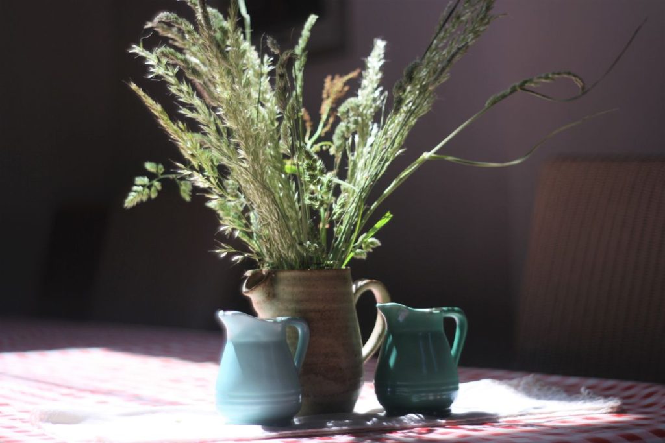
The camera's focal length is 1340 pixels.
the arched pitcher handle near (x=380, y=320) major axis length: 0.08 m
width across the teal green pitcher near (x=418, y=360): 0.08 m
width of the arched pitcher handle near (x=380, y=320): 0.03 m
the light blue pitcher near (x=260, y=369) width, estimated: 0.10 m
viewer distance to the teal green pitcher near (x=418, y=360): 1.29 m
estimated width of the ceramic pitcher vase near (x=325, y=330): 0.14 m
